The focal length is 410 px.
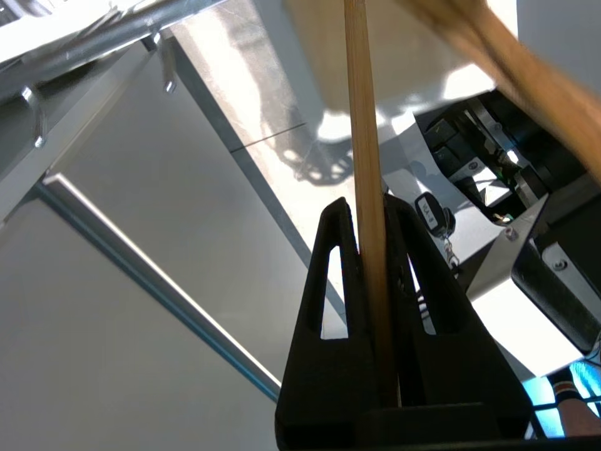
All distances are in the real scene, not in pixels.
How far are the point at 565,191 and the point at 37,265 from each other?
0.452 m

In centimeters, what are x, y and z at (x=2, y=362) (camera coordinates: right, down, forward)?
(-20.2, 9.4, 29.1)

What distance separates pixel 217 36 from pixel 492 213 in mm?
554

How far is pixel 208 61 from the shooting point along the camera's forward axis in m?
0.748

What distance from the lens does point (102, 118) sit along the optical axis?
48.1 cm

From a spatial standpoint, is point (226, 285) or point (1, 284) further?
point (226, 285)

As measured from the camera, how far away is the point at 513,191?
59.5cm

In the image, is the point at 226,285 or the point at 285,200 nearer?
the point at 226,285

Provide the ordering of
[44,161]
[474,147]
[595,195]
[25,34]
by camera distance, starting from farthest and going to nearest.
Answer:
[474,147]
[44,161]
[595,195]
[25,34]

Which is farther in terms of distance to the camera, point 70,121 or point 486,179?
point 486,179

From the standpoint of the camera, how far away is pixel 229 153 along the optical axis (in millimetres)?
755

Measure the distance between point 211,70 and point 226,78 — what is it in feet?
0.095

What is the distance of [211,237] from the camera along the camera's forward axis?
0.588m

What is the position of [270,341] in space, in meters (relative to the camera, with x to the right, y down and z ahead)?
(-0.045, 0.177, 0.624)

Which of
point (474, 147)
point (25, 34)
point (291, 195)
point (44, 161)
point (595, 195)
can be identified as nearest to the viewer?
point (25, 34)

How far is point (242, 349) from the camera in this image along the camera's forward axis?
0.549 m

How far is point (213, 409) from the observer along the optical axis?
45.6cm

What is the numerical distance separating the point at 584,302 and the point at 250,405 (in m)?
0.400

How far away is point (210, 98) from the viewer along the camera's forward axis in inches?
30.17

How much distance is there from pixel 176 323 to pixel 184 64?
48.4cm

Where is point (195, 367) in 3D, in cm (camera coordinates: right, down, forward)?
(-11.6, 15.7, 45.5)

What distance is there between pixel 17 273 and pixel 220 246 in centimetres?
29.5

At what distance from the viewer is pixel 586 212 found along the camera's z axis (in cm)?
30.2
